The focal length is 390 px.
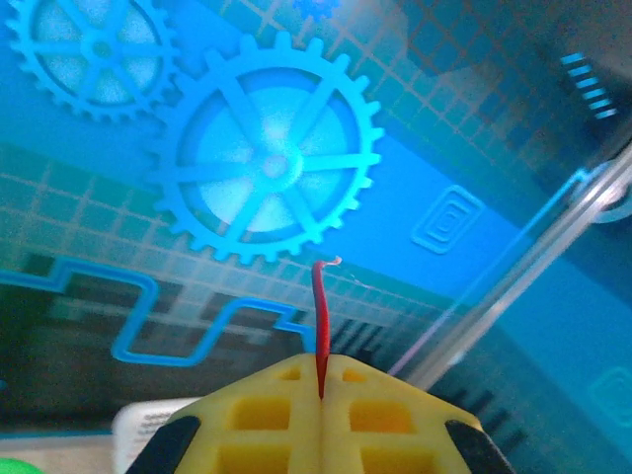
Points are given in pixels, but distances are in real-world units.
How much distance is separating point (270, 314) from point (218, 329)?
0.08 metres

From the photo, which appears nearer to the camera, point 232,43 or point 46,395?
point 232,43

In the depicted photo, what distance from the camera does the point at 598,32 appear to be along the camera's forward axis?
1.708 feet

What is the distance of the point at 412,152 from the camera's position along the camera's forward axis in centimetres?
52.5

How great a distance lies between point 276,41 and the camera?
376 millimetres

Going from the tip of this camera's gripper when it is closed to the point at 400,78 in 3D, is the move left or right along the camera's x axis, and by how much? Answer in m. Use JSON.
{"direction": "right", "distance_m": 0.098}

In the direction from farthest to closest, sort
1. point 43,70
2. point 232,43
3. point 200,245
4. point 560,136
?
point 560,136
point 200,245
point 232,43
point 43,70

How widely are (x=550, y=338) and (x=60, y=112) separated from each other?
845 mm

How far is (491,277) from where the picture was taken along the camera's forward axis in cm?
79.4

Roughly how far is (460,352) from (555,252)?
0.29 m

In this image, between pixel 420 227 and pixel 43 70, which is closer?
pixel 43 70

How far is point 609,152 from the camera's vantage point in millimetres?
695

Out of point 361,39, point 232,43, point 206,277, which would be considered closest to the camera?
point 232,43

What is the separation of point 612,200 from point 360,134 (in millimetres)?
554

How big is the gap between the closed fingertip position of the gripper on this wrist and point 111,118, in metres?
0.36

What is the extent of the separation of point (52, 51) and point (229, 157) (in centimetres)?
17.8

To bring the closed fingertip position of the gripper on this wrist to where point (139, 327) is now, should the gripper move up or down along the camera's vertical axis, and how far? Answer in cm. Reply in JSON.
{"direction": "down", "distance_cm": 8.8}

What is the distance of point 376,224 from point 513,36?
29.9cm

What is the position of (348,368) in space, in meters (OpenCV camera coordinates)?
(0.007, 0.028, 0.081)

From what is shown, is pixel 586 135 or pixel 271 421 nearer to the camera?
pixel 271 421

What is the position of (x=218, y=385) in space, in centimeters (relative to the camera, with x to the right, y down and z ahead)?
(-16.5, 25.4, 65.1)

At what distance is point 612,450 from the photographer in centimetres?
62.6

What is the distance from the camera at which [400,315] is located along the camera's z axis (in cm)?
74.9

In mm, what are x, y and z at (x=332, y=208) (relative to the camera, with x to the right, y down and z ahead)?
(22, -38, 528)

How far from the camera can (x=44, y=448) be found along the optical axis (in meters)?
0.53

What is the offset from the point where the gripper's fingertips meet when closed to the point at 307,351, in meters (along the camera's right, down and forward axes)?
(-0.016, 0.174, 0.604)

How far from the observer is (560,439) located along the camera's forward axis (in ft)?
2.23
